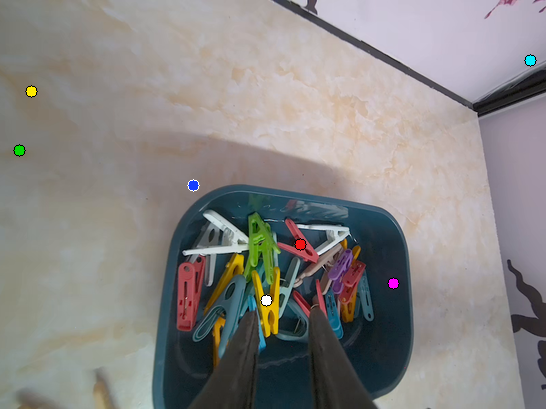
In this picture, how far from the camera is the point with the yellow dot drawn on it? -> around 17.4cm
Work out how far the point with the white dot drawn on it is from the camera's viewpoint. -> around 21.8cm
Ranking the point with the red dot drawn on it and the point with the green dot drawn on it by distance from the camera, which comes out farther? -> the point with the red dot drawn on it
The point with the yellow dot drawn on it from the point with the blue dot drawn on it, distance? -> around 13.1cm
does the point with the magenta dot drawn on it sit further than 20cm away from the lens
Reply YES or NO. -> YES
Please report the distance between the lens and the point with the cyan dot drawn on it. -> around 49.1cm
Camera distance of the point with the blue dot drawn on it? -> around 22.0cm
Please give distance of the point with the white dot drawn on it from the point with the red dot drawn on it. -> around 6.7cm
